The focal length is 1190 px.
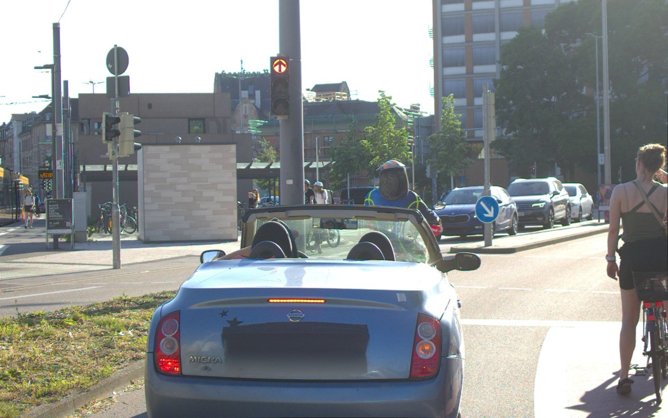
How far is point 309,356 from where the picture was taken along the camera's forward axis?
5.90 m

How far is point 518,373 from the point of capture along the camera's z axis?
393 inches

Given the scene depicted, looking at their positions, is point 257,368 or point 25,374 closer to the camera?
point 257,368

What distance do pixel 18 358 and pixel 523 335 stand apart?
539 centimetres

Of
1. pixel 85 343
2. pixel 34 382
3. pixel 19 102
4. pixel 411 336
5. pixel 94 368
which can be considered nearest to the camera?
pixel 411 336

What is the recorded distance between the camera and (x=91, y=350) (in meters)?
10.1

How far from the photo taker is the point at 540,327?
42.9 ft

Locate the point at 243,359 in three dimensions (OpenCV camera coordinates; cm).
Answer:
(-41, 72, 557)

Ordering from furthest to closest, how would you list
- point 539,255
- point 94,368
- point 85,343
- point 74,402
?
point 539,255, point 85,343, point 94,368, point 74,402

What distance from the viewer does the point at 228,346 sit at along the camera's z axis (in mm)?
5859

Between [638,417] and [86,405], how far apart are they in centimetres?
371

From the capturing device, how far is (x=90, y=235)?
34.4 meters

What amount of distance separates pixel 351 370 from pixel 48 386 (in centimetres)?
341

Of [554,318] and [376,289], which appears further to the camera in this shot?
[554,318]

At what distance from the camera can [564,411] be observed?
829cm

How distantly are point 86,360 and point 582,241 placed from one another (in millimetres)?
22036

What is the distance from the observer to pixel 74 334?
440 inches

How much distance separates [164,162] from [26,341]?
2410 centimetres

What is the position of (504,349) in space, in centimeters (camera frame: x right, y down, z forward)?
(165, 137, 1136)

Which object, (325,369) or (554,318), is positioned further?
(554,318)

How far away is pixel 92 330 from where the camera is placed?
37.6 ft

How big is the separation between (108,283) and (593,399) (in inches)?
519

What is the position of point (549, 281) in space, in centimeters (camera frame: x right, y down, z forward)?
(346, 122, 1894)
